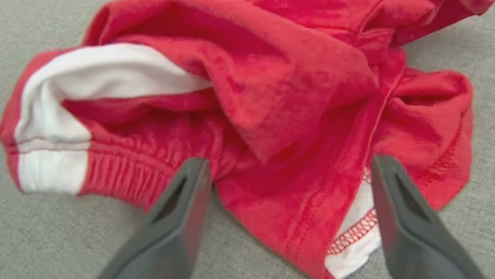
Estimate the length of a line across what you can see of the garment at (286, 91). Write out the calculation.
Real size ≈ 17.5 cm
Opposite edges: (87, 29), (470, 149)
Apparent size = √((470 - 87)² + (149 - 29)²) = 401 px
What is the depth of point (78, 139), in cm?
12.7
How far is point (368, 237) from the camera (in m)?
0.170
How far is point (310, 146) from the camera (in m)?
0.186
